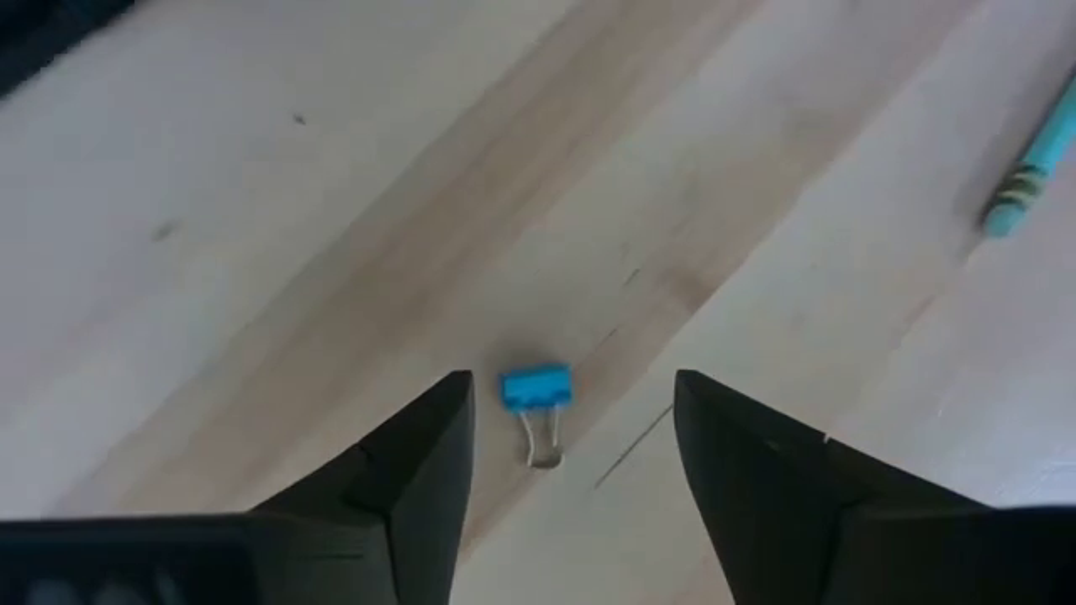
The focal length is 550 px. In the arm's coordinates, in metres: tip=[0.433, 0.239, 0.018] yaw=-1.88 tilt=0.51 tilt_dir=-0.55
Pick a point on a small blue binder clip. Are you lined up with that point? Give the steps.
Small blue binder clip: at (535, 387)
Spot straight below the gripper: (567, 391)
Gap right in the image ~ -0.008 m
Gap up in the image ~ 0.001 m
Image right, in the arm's axes = (cos(yaw), sin(yaw)) = (cos(-1.88), sin(-1.88)) = (-0.304, -0.953)
Image up, in the arm's axes = (-sin(yaw), cos(yaw)) = (0.953, -0.304)
Move = gap right * image right + gap up * image up = -0.008 * (-0.304, -0.953) + 0.001 * (0.953, -0.304) = (0.003, 0.007) m
New position = tip + move = (0.433, 0.239) + (0.003, 0.007) = (0.436, 0.246) m
Distance to move = sqrt(0.003**2 + 0.007**2) = 0.008 m
Lined up (within 0.02 m)? 0.008 < 0.02, so yes
